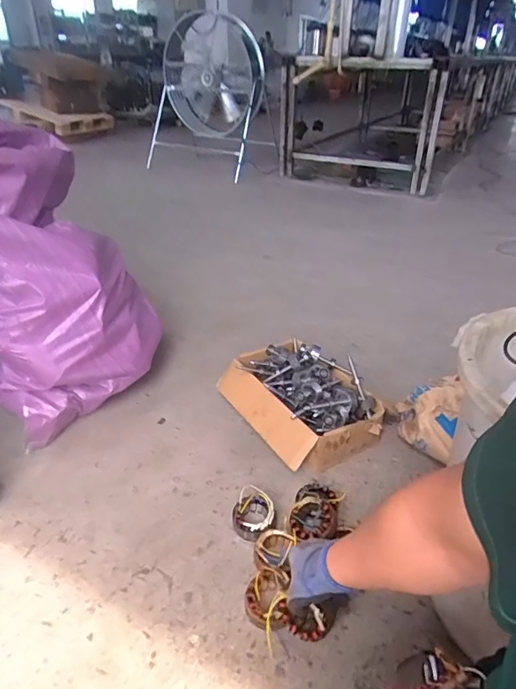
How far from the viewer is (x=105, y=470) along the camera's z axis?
41.85 inches

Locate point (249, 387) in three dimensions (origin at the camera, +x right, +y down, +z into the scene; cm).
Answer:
(-2.0, 10.7, 116.7)

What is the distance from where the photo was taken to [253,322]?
1.668 metres

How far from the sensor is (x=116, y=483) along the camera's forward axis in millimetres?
1034

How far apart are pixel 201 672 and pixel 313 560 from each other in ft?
0.889

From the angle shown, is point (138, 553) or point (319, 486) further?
point (319, 486)

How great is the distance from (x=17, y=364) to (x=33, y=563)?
425 millimetres

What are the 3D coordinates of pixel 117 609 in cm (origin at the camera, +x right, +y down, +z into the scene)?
(-24.0, 45.3, 79.5)

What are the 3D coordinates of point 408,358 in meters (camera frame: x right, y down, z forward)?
(0.469, 0.045, 1.443)

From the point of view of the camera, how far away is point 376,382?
4.667 feet

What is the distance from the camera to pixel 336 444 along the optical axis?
1022 millimetres

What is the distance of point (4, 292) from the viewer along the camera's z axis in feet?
3.289

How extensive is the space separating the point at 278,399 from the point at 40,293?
0.587m

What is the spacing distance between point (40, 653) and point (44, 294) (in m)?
0.673

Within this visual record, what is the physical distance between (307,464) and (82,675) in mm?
555

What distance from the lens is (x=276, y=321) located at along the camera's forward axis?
1.679m

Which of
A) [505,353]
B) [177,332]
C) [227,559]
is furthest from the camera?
[177,332]

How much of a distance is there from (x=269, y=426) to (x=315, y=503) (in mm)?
255

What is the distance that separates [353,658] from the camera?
74.2 centimetres

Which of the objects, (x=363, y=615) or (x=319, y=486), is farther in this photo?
(x=319, y=486)

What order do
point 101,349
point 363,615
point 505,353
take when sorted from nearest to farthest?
1. point 505,353
2. point 363,615
3. point 101,349

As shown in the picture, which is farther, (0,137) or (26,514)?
(0,137)

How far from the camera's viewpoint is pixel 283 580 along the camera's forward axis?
80.8 cm
